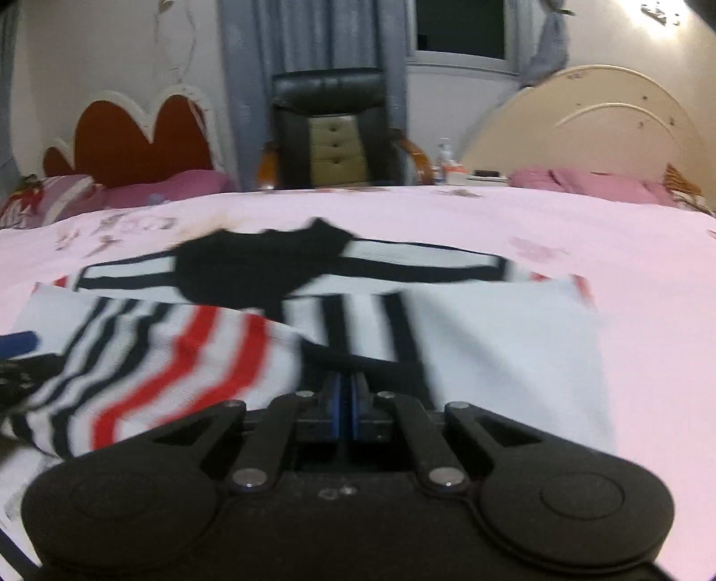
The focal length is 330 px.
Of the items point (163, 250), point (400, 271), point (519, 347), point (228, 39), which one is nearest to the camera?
point (519, 347)

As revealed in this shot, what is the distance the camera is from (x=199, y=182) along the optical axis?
136.5 centimetres

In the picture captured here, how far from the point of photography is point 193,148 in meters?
1.377

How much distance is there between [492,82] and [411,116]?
1.476 ft

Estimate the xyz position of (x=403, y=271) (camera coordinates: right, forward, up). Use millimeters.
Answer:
(37, 246, 26)

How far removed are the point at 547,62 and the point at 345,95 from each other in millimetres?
966

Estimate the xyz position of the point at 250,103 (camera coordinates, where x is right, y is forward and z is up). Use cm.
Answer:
(-45.1, 121.5, 88.5)

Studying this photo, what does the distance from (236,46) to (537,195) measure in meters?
1.386

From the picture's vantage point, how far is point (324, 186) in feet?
4.068

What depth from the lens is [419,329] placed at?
0.653 feet

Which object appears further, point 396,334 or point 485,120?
point 485,120

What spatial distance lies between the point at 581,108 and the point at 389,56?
3.174ft

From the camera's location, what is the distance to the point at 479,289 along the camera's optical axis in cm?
22.1

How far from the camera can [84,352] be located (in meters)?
0.191

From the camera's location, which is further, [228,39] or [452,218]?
[228,39]

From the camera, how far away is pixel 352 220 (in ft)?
1.048

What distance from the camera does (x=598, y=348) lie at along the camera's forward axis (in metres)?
0.182

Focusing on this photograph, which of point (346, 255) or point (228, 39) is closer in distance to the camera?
point (346, 255)

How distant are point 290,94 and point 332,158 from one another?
1.013ft

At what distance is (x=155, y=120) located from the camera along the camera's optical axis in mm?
1272

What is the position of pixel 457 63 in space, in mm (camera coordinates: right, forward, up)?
(484, 1204, 1137)

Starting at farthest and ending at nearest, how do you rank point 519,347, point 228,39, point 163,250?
point 228,39 → point 163,250 → point 519,347

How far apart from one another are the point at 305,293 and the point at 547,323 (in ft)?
0.552
